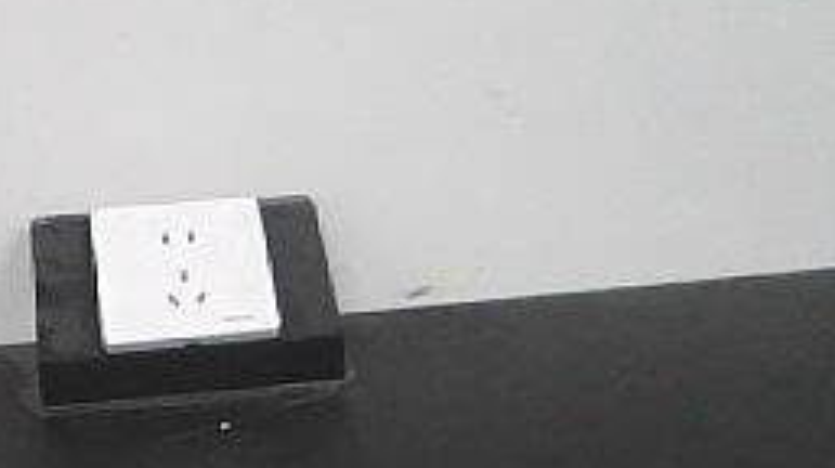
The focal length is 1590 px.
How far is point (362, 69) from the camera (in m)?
0.796
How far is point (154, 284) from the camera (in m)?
0.762
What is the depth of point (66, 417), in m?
0.735
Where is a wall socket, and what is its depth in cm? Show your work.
Position in the image: (186, 277)
Endpoints: (98, 282), (267, 266)
Size in the image = sqrt((267 - 98)^2 + (282 - 266)^2) = 170 px
Actual size ≈ 8.1 cm
Distance from the camera = focal length * actual size / size in the image = 1590 * 8.1 / 170 = 75.8 cm
